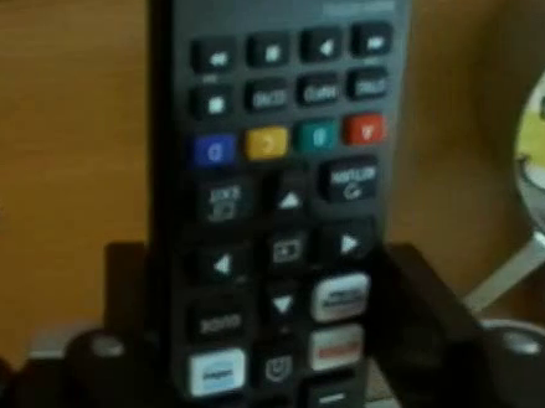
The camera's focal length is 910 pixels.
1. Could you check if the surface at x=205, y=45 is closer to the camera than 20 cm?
yes
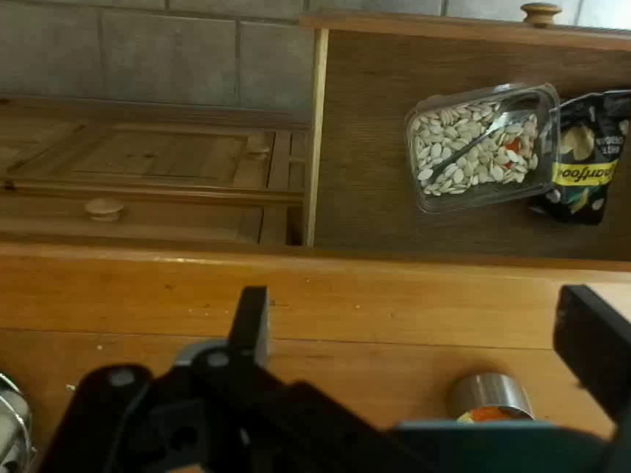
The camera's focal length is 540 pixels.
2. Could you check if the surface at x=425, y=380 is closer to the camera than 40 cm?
no
